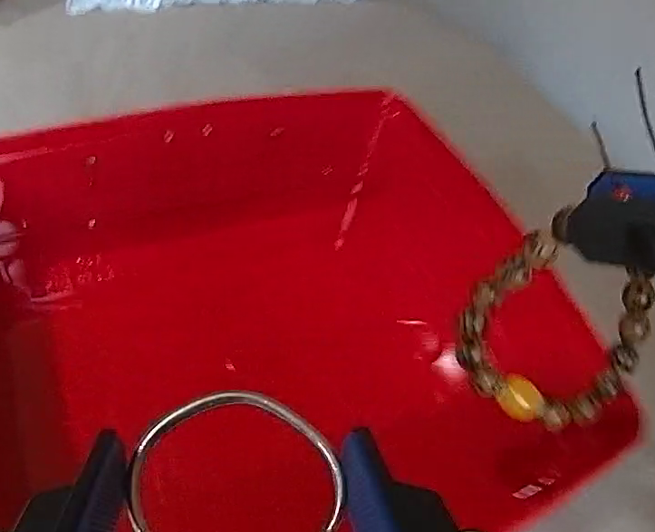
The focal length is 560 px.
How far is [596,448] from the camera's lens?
0.209 metres

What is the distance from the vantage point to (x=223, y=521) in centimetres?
19.6

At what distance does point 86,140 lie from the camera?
0.781 ft

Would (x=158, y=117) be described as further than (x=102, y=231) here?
No

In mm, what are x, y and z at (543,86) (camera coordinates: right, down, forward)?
(490, -396, 1129)

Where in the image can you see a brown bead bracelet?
(550, 340)

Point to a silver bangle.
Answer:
(234, 404)

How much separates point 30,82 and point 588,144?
49.6 cm

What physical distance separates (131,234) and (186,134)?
60mm

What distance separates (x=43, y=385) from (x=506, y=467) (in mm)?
214

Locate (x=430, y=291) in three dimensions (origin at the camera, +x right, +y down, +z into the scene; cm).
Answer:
(5.7, 1.4, 30.4)

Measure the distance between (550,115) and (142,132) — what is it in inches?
16.53

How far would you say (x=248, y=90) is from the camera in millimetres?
401

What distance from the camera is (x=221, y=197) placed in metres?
0.301

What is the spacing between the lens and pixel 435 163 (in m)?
0.292

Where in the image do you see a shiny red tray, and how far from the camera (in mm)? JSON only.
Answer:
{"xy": [142, 259], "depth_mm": 270}

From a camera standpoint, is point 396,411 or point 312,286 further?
point 312,286

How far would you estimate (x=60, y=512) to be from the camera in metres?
0.079

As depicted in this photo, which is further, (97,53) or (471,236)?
(97,53)

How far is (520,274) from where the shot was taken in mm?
171
